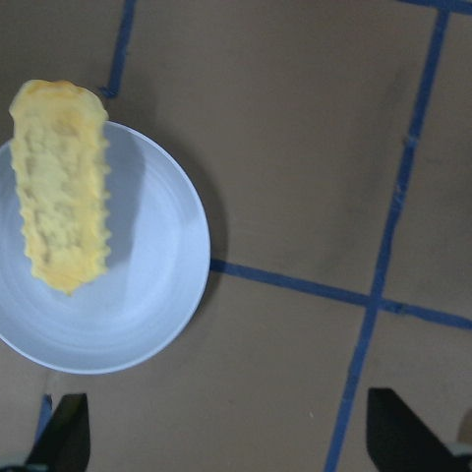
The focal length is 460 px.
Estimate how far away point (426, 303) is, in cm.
36.7
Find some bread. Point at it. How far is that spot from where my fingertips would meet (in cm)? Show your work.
Where the fingertips would meet: at (224, 400), depth ≈ 16.0 cm
Bread: at (61, 202), depth ≈ 32.4 cm
Forward = object depth - fingertip depth = 32.4 - 16.0 = 16.4 cm
Right of the fingertips ≈ -10.3 cm
Down from the fingertips ≈ -8.2 cm
Total distance = √(forward² + right² + down²) = √(16.4² + (-10.3)² + (-8.2)²) = 21.0 cm
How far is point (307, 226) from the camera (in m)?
0.37
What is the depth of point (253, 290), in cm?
37.5
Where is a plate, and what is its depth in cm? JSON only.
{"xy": [146, 306], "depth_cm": 37.8}
